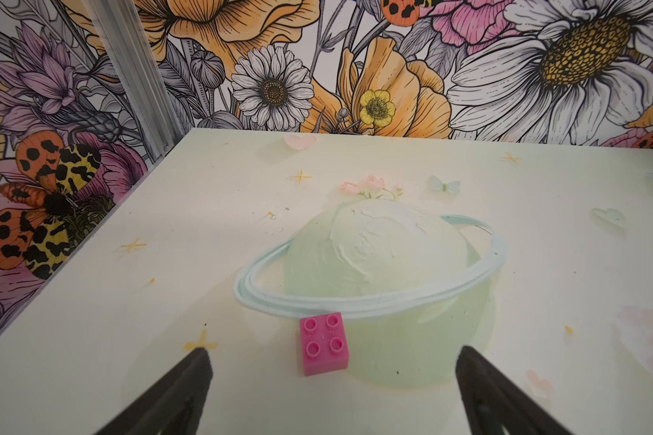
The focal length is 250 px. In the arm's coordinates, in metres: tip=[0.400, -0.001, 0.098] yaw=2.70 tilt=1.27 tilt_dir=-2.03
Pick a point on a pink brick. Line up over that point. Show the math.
Pink brick: pixel (323, 349)
Spot straight below the gripper: (331, 418)
Offset right in the image ≈ -0.006 m
Offset up in the image ≈ 0.032 m
Image right, in the arm's axes = (cos(yaw), sin(yaw)) = (cos(2.70), sin(2.70)) = (-0.904, 0.427)
Image up, in the arm's axes = (-sin(yaw), cos(yaw)) = (-0.427, -0.904)
Move = offset right · image right + offset up · image up = -0.006 · (-0.904, 0.427) + 0.032 · (-0.427, -0.904) = (-0.008, -0.031) m
Goal = tip + move = (0.400, -0.001) + (-0.008, -0.031) = (0.392, -0.032) m
Distance to move = √((-0.008)² + (-0.031)²) = 0.032 m
Lined up to begin with (within 0.02 m)? 0.032 ≥ 0.02, so no
